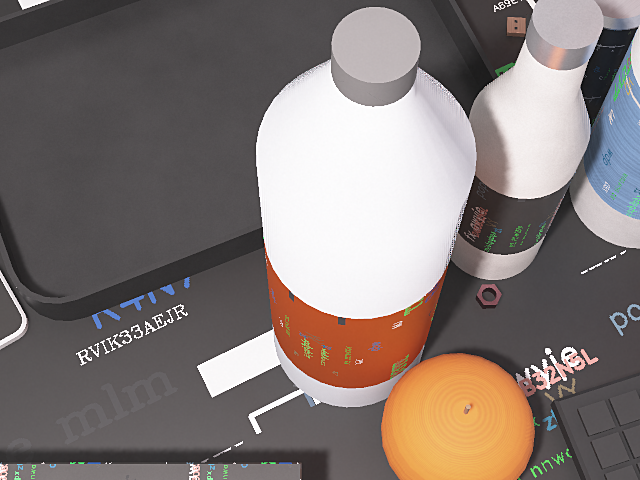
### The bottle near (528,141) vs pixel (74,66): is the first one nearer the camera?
yep

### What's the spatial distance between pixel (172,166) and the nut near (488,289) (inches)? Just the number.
8.1

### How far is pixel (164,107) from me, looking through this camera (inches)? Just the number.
28.8

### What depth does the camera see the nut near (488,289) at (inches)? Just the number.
27.0

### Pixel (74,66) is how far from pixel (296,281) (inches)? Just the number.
12.2

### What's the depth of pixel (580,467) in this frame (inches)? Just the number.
25.1

